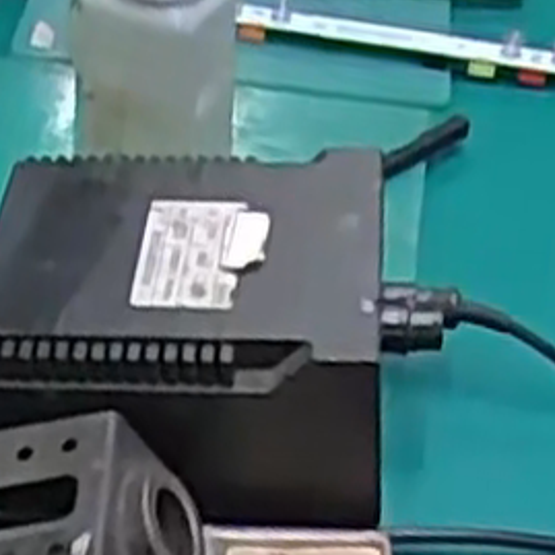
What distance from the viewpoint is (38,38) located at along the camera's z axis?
0.73 meters

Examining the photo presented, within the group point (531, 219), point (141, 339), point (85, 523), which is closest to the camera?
point (85, 523)

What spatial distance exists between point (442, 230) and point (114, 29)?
7.48 inches

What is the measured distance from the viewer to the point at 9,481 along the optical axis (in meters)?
0.45

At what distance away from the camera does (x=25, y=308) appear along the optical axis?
1.563 ft

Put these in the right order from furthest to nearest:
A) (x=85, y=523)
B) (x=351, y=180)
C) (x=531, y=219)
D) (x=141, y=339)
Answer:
(x=531, y=219) → (x=351, y=180) → (x=141, y=339) → (x=85, y=523)

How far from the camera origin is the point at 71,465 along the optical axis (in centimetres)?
44.5

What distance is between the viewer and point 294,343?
46.6cm

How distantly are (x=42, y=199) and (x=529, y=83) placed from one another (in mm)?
301

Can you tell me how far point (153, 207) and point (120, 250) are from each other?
0.03m

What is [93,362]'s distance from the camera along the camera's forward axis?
1.534 ft

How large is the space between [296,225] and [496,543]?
0.13m

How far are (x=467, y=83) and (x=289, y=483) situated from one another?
292 mm

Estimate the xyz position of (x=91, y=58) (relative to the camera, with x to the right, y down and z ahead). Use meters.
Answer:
(-0.076, -0.089, 0.590)

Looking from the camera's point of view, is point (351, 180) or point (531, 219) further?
point (531, 219)

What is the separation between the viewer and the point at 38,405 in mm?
476

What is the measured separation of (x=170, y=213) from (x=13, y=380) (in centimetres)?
8.3

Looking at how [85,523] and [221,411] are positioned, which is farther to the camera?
[221,411]

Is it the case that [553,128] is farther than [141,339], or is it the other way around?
[553,128]

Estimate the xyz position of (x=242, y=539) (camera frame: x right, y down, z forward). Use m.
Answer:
(-0.012, 0.090, 0.494)

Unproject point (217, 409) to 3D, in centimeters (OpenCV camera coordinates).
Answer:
(-2.0, 4.3, 47.5)

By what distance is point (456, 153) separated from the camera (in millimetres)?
679

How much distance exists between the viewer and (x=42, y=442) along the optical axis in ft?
1.50
